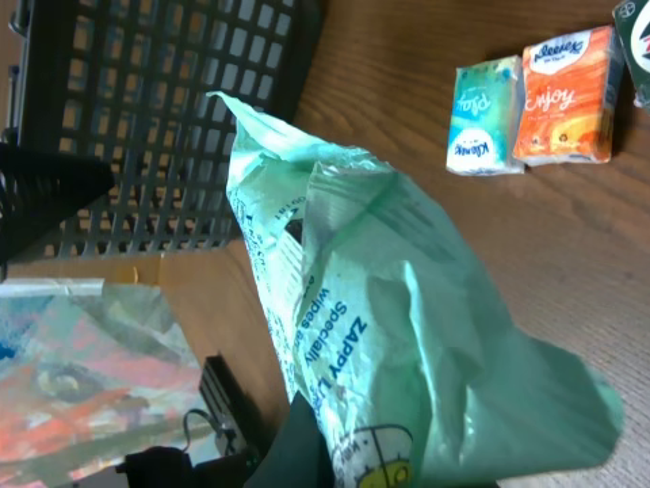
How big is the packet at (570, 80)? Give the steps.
Real span ≈ 7.4 cm
Endpoints: (563, 162), (575, 33)
Apparent span = √((575 − 563)² + (162 − 33)²) = 130 px
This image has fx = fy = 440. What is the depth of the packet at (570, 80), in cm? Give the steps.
Distance from the camera = focal length × real span ÷ apparent span = 440 × 7.4 ÷ 130 = 25.0 cm
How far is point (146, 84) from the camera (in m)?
0.418
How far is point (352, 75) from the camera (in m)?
0.458
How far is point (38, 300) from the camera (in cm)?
84.5
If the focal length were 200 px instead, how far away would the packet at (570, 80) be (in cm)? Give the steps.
Distance from the camera = focal length × real span ÷ apparent span = 200 × 7.4 ÷ 130 = 11.4 cm
